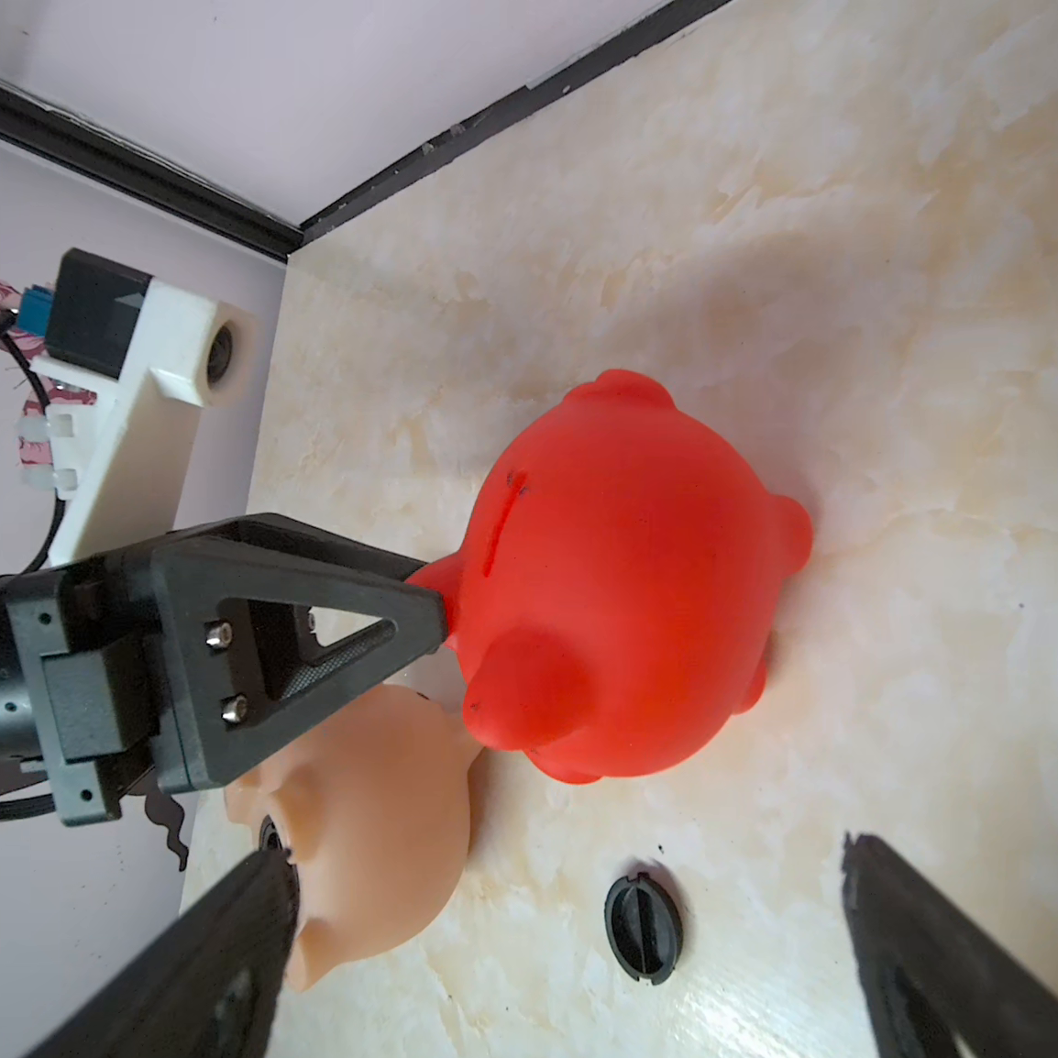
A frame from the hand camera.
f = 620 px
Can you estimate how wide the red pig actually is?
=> About 9.9cm
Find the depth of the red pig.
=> About 16.0cm
